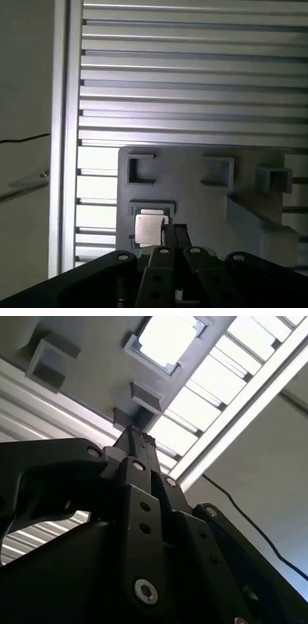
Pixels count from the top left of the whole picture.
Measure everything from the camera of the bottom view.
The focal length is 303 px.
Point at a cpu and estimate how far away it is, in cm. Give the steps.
Position in the image: (169, 332)
Opposite edges: (148, 320), (186, 348)
Apparent size = √((186 - 148)² + (348 - 320)²) = 47 px
True size ≈ 4.3 cm
Depth = focal length · true size / apparent size = 303 · 4.3 / 47 = 27.7 cm
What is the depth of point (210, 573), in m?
0.08
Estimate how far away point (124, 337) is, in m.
0.29
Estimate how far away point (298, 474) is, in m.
1.41
